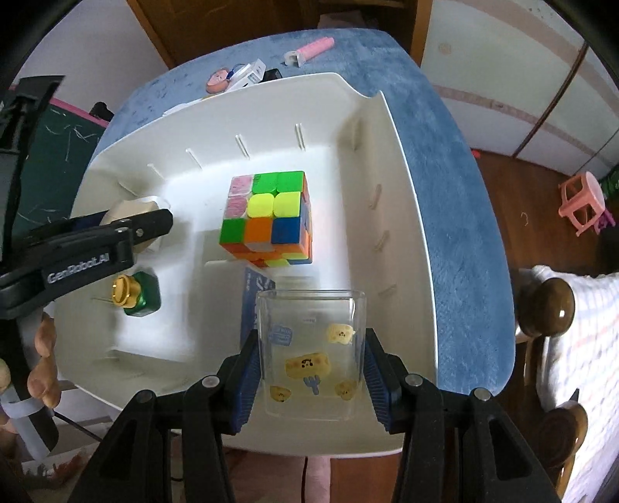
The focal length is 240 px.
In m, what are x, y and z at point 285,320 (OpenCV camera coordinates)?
(-0.012, 0.021, 0.102)

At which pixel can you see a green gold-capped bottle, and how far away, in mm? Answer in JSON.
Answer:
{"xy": [135, 295], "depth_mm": 168}

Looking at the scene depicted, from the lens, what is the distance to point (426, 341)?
0.095 m

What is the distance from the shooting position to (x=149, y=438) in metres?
0.045

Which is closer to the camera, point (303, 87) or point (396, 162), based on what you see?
point (396, 162)

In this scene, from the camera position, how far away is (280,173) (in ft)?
0.492

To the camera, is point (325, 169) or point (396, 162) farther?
point (325, 169)

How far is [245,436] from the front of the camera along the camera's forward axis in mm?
96

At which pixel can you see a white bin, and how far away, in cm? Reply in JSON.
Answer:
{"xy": [402, 217], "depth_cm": 12.0}

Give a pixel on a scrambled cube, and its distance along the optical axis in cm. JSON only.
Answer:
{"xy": [267, 217], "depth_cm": 14.3}

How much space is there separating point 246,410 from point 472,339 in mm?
177

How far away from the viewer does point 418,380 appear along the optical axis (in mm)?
75

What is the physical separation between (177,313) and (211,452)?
178 mm

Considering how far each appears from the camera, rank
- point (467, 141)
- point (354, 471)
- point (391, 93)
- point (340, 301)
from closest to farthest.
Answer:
point (340, 301) → point (391, 93) → point (354, 471) → point (467, 141)

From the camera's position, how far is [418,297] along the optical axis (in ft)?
0.349

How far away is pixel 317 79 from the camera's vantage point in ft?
0.448

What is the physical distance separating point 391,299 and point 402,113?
8.54 inches

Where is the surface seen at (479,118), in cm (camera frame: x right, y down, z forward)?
(74.4, -68.8, 69.9)

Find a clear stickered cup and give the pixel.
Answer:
(312, 350)

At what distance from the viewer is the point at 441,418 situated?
5.5 cm

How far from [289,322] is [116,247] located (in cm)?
9.1
